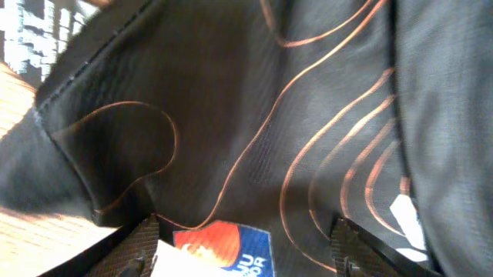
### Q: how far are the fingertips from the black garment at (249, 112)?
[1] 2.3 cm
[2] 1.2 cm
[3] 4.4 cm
3

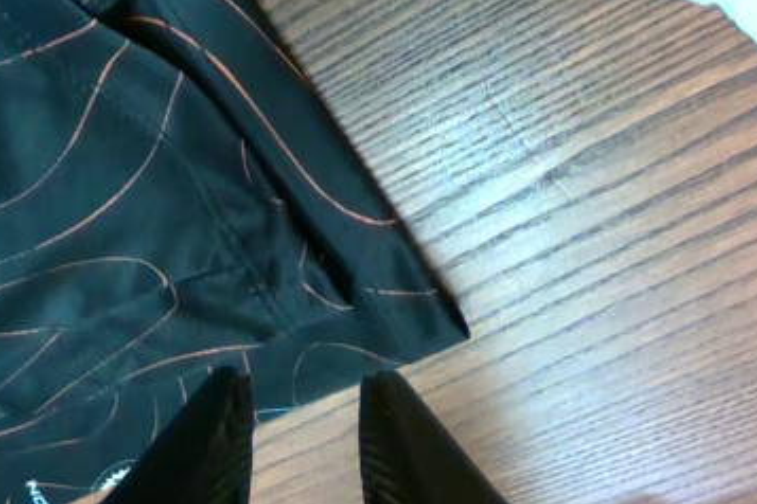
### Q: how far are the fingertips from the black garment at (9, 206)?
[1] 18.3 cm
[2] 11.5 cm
2

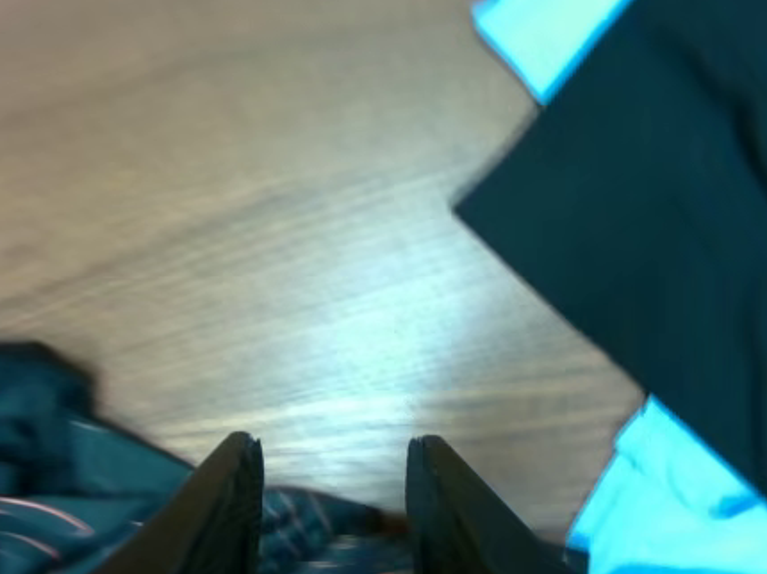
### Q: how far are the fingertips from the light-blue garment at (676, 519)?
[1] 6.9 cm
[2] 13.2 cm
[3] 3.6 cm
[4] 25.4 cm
4

